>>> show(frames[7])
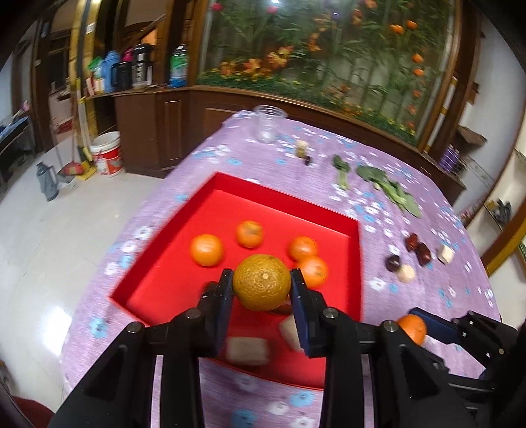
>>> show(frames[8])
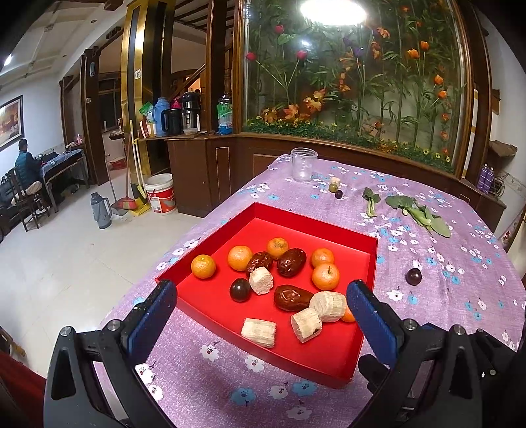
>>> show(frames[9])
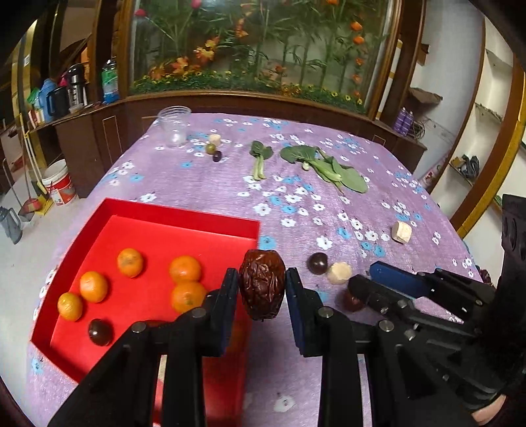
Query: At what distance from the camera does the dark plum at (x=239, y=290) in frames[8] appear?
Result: 22.5 centimeters
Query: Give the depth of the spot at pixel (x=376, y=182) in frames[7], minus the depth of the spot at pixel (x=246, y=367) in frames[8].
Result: 29.4 centimeters
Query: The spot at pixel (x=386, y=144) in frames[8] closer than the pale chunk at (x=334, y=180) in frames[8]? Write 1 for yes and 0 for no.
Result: 0
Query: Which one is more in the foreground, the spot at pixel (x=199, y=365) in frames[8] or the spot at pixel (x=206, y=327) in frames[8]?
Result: the spot at pixel (x=199, y=365) in frames[8]
